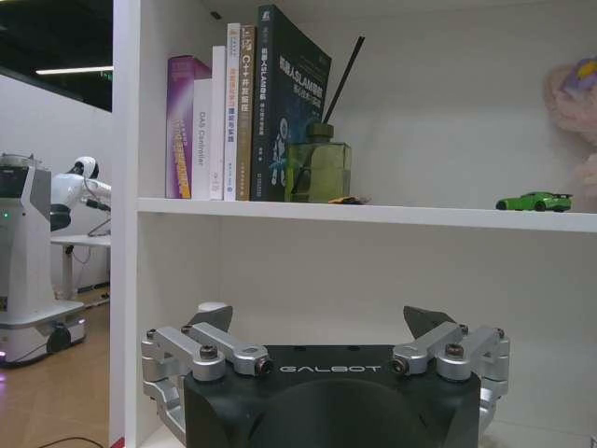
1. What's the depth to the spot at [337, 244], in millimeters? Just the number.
653
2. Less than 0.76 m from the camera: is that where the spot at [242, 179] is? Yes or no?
Yes.
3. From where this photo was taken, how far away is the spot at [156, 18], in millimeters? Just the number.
500
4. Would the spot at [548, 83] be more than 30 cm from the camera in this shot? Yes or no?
Yes.
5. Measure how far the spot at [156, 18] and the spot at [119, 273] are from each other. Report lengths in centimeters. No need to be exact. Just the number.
51
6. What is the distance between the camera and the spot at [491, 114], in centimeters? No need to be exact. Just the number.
58
